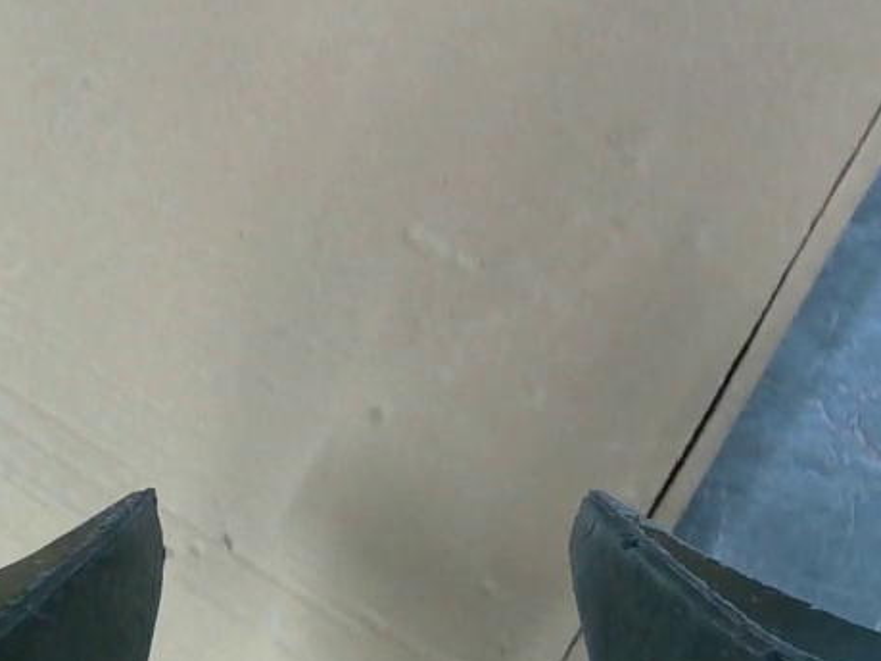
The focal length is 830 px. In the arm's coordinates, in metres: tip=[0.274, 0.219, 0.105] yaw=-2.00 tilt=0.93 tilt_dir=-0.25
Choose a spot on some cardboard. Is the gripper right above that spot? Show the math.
Cardboard: at (325, 239)
Spot straight below the gripper: (402, 493)
Error right in the image ≈ -0.017 m
Error up in the image ≈ 0.057 m
Image right, in the arm's axes = (cos(yaw), sin(yaw)) = (cos(-2.00), sin(-2.00)) = (-0.416, -0.909)
Image up, in the arm's axes = (-sin(yaw), cos(yaw)) = (0.909, -0.416)
Move = error right * image right + error up * image up = -0.017 * (-0.416, -0.909) + 0.057 * (0.909, -0.416) = (0.059, -0.008) m
New position = tip + move = (0.274, 0.219) + (0.059, -0.008) = (0.333, 0.211) m
Length of the move = sqrt(0.059^2 + (-0.008)^2) = 0.060 m
Lined up (within 0.02 m)? 0.060 >= 0.02, so no
